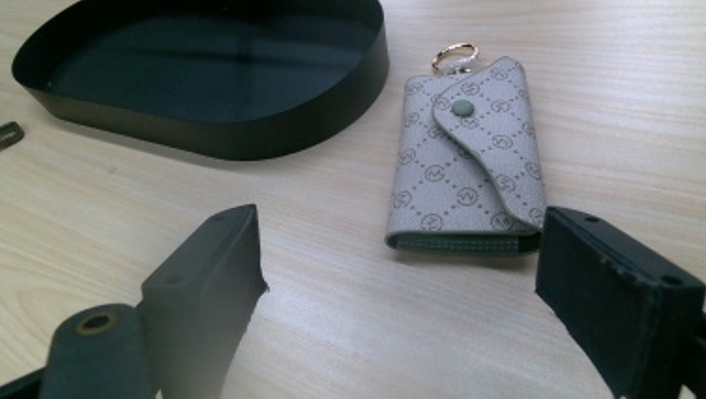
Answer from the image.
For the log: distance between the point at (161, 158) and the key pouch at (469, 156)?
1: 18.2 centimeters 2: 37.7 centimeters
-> 1
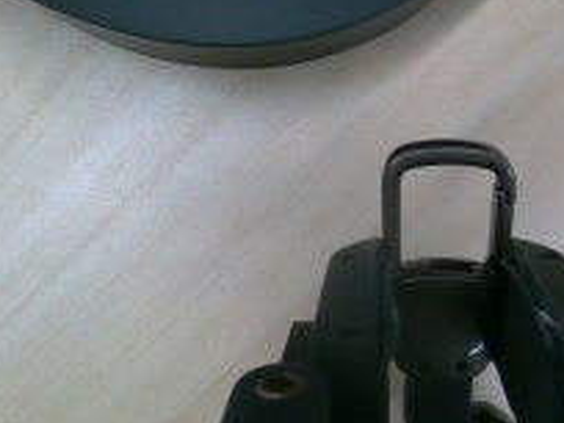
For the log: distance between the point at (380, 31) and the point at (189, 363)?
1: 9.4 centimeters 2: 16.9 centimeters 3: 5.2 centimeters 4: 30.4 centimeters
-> 1
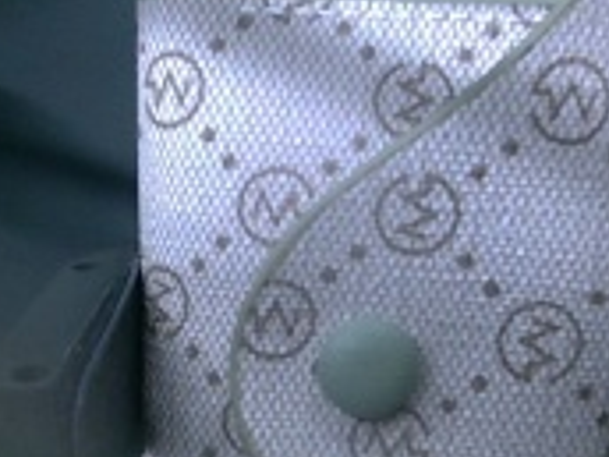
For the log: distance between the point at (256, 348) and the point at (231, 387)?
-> 0.5 centimeters
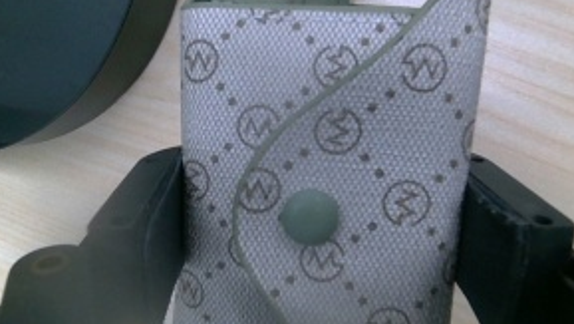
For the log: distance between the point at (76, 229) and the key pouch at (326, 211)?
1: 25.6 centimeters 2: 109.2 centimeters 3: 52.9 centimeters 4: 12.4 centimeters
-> 4
